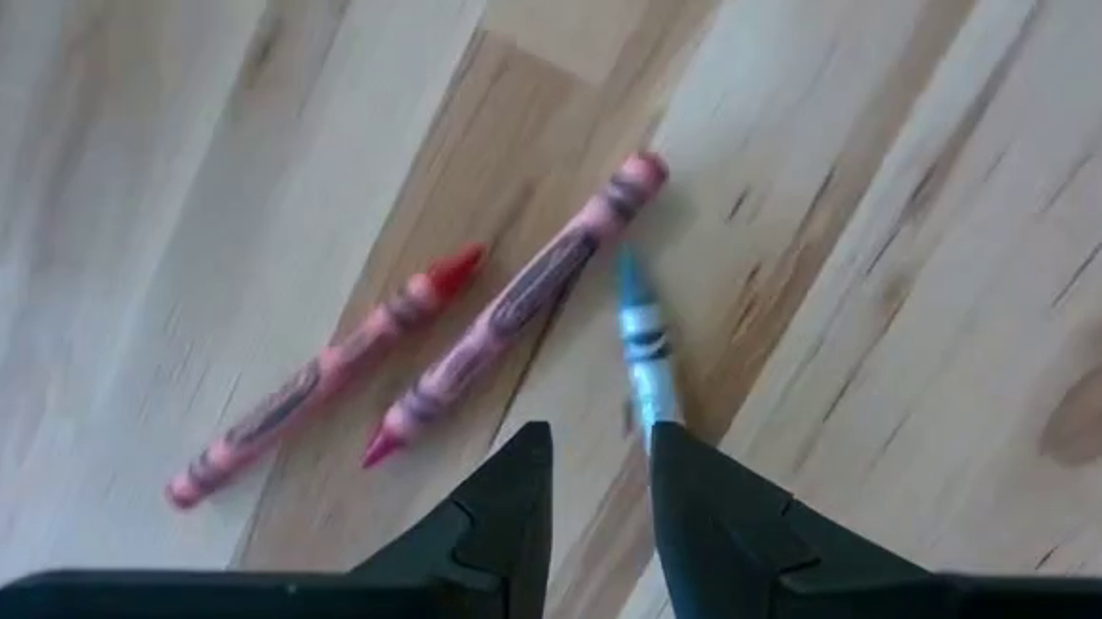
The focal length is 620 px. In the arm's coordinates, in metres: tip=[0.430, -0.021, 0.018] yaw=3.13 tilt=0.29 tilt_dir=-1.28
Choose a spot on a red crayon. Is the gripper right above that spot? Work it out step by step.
Red crayon: at (633, 187)
Going straight down, the gripper lands at: (608, 424)
Offset right in the image ≈ 0.004 m
Offset up in the image ≈ 0.050 m
Image right, in the arm's axes = (cos(yaw), sin(yaw)) = (cos(3.13), sin(3.13)) = (-1.000, 0.012)
Image up, in the arm's axes = (-sin(yaw), cos(yaw)) = (-0.012, -1.000)
Move = offset right × image right + offset up × image up = 0.004 × (-1.000, 0.012) + 0.050 × (-0.012, -1.000) = (-0.005, -0.050) m
Goal = tip + move = (0.430, -0.021) + (-0.005, -0.050) = (0.425, -0.071) m
Length of the move = √((-0.005)² + (-0.050)²) = 0.050 m
Lined up (within 0.02 m)? 0.050 ≥ 0.02, so no
